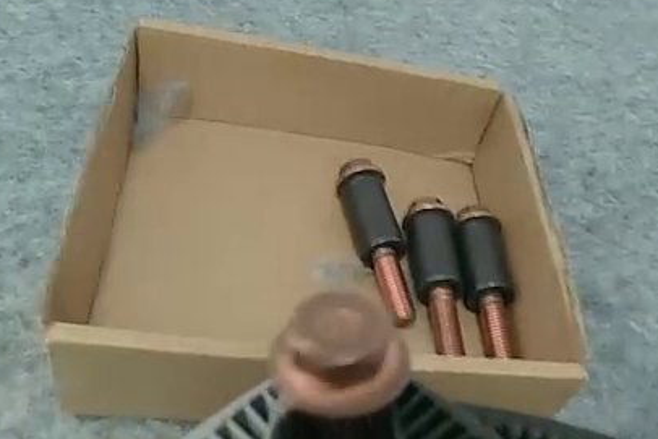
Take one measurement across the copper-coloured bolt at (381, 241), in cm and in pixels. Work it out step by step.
True size ≈ 2.0 cm
Endpoints: (355, 250), (401, 235)
Size in pixels = √((401 - 355)² + (250 - 235)²) = 48 px
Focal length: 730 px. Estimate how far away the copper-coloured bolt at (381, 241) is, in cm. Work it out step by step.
Depth = focal length · true size / size in pixels = 730 · 2.0 / 48 = 30.4 cm
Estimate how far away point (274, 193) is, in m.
0.31
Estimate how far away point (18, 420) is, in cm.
22.0
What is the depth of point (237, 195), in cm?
30.6
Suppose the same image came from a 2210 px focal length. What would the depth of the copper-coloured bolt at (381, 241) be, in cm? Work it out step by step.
Depth = focal length · true size / size in pixels = 2210 · 2.0 / 48 = 92.1 cm
